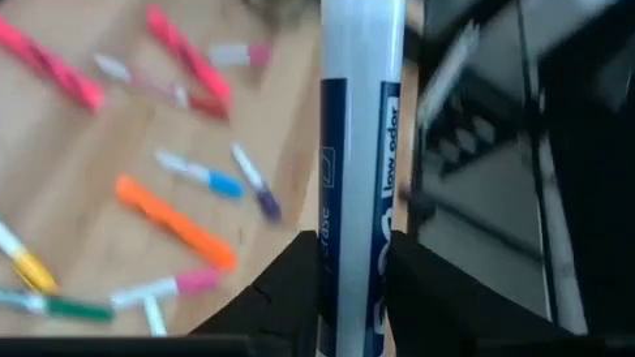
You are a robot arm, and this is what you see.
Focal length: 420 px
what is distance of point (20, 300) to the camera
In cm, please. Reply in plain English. The range from the camera to point (20, 300) is 29.3 centimetres.
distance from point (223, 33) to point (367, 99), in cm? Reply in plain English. A string stretched from point (223, 33) to point (367, 99) would measure 46.9 centimetres.
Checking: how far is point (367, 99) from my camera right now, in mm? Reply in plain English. The z-distance from the camera to point (367, 99) is 87 millimetres.
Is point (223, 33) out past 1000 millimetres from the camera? no
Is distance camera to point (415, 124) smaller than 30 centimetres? no
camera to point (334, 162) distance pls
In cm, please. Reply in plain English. In camera coordinates, point (334, 162) has a depth of 9.0 centimetres.
